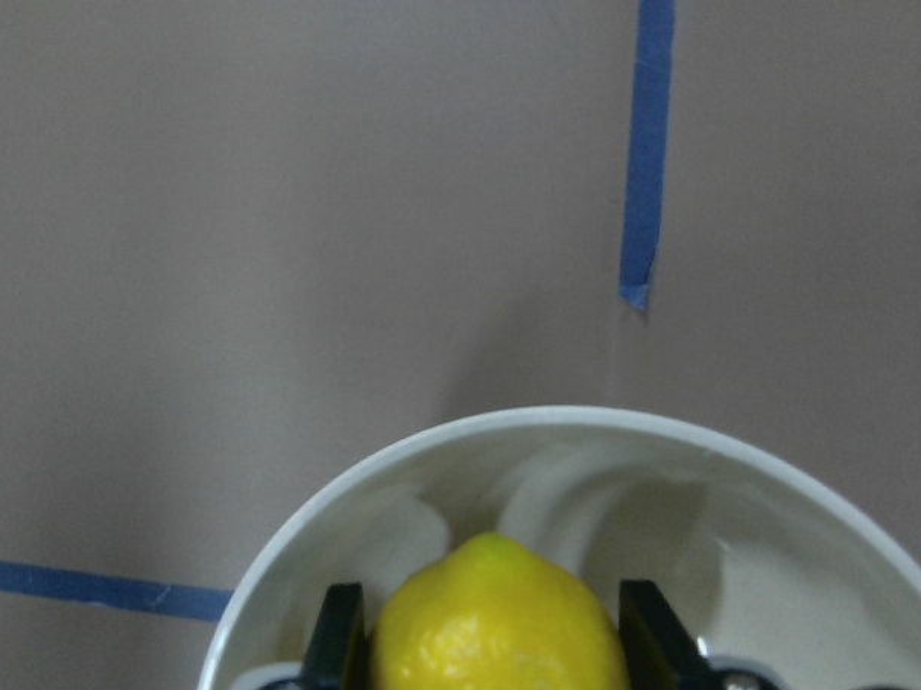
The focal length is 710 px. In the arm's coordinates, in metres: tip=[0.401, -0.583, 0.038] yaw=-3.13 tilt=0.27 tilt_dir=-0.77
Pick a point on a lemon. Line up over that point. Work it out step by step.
Lemon: pixel (493, 639)
Where the gripper would land: (489, 619)
Error right in the picture ≈ 0.005 m
Error up in the picture ≈ 0.005 m (measured parallel to the ground, though from here the point appears below the landing spot)
Picture right, in the arm's axes = (cos(yaw), sin(yaw)) = (cos(-3.13), sin(-3.13)) = (-1.000, -0.012)
Picture up, in the arm's axes = (-sin(yaw), cos(yaw)) = (0.012, -1.000)
Move = error right × picture right + error up × picture up = 0.005 × (-1.000, -0.012) + 0.005 × (0.012, -1.000) = (-0.005, -0.005) m
New position = tip + move = (0.401, -0.583) + (-0.005, -0.005) = (0.396, -0.588) m
Length of the move = √((-0.005)² + (-0.005)²) = 0.007 m
Lined up to begin with (within 0.02 m)? 0.007 < 0.02, so yes
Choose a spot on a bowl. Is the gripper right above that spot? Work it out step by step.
Bowl: pixel (780, 576)
Where the gripper would land: (489, 619)
Error right in the picture ≈ 0.071 m
Error up in the picture ≈ 0.002 m
Picture right, in the arm's axes = (cos(yaw), sin(yaw)) = (cos(-3.13), sin(-3.13)) = (-1.000, -0.012)
Picture up, in the arm's axes = (-sin(yaw), cos(yaw)) = (0.012, -1.000)
Move = error right × picture right + error up × picture up = 0.071 × (-1.000, -0.012) + 0.002 × (0.012, -1.000) = (-0.071, -0.003) m
New position = tip + move = (0.401, -0.583) + (-0.071, -0.003) = (0.330, -0.586) m
Length of the move = √((-0.071)² + (-0.003)²) = 0.071 m
Lined up (within 0.02 m)? 0.071 ≥ 0.02, so no
